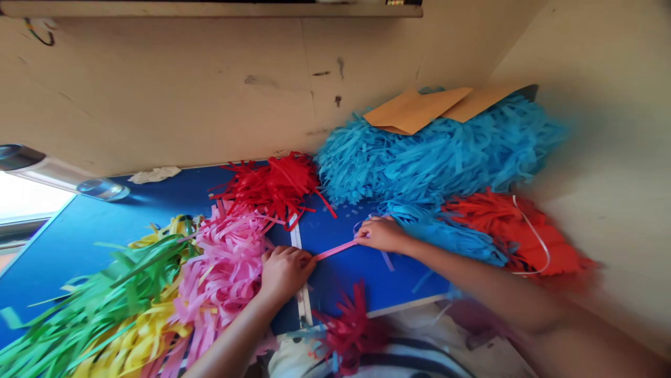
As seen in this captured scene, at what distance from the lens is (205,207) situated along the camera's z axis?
458 mm

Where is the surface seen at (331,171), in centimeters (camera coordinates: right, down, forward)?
(-2.3, -6.5, 46.2)

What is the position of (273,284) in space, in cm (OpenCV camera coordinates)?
(-11.3, 21.6, 28.1)

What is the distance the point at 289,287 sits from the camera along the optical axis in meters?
0.280

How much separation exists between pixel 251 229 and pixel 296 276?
16.5 cm

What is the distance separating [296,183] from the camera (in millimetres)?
453

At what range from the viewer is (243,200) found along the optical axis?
0.440 meters

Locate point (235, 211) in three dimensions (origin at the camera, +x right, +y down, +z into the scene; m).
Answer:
(-0.268, 0.079, 0.426)

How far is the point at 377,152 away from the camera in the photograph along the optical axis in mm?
410

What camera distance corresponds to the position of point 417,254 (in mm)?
299

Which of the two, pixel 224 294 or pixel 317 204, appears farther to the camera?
pixel 317 204

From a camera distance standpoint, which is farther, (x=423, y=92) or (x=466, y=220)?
(x=423, y=92)

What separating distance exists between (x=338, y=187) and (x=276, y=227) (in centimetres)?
21.0

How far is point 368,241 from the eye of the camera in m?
0.344

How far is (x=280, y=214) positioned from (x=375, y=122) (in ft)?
1.286

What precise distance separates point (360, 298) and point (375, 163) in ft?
1.245

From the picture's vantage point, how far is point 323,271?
342mm

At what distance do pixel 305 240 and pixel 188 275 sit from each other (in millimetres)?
221

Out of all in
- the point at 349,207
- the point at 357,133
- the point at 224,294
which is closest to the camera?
the point at 224,294

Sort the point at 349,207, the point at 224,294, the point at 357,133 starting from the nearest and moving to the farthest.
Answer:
the point at 224,294 < the point at 357,133 < the point at 349,207

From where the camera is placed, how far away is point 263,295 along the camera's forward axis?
0.273 metres

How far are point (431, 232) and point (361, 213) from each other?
173 millimetres
